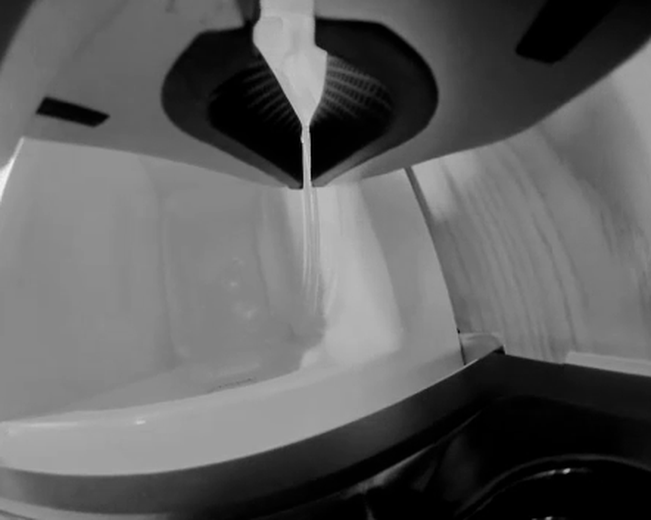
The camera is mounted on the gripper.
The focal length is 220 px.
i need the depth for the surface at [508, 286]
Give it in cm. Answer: 8 cm from the camera.
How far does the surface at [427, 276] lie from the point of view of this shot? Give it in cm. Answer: Somewhere near 9 cm.
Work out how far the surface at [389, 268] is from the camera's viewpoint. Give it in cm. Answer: The depth is 9 cm.
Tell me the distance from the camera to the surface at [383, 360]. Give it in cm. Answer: About 7 cm.
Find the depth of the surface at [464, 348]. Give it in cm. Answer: I'd say 8 cm.
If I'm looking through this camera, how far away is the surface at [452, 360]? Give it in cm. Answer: I'd say 8 cm.
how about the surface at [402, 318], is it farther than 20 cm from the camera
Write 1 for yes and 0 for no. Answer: 0
